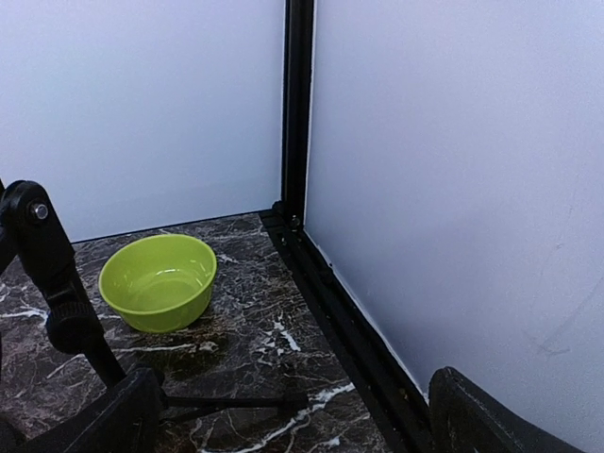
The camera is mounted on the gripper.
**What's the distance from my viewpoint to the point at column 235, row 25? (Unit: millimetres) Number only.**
362

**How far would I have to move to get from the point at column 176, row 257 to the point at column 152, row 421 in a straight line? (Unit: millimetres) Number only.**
248

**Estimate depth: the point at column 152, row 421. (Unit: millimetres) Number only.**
86

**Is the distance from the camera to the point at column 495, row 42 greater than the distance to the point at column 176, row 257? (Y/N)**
N

